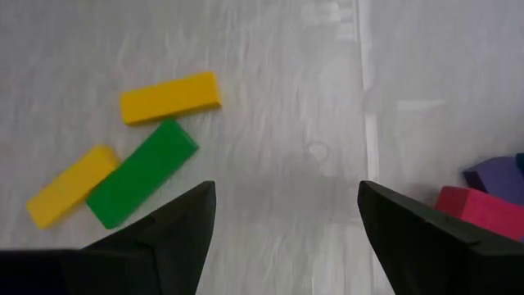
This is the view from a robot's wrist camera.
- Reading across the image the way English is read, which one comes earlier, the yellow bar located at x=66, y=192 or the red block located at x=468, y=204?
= the yellow bar
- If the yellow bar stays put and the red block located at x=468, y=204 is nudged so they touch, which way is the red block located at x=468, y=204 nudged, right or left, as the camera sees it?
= left
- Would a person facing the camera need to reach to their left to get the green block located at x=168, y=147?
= no
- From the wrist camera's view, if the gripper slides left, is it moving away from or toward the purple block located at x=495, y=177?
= away from
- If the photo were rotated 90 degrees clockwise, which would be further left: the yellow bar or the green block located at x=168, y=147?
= the yellow bar
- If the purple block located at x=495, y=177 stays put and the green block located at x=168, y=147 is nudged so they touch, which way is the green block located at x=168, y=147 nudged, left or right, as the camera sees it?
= right
